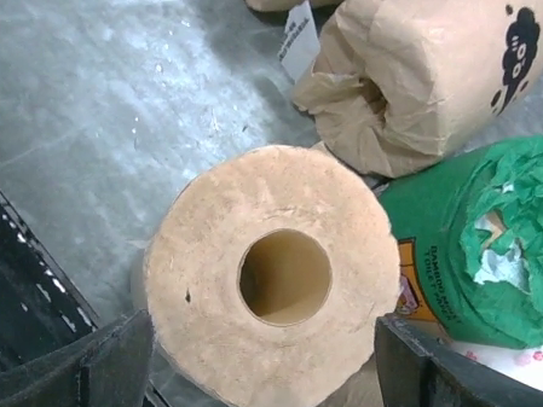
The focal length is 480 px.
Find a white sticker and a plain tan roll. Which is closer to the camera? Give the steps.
White sticker: pixel (300, 50), depth ≈ 28.7 cm
Plain tan roll: pixel (300, 307), depth ≈ 21.0 cm
Compare the depths: 21.0 < 28.7
Answer: plain tan roll
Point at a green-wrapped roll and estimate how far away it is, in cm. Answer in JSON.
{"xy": [512, 246], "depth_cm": 21.6}
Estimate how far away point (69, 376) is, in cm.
9.2
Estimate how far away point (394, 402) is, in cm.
12.6
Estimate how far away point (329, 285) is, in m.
0.204
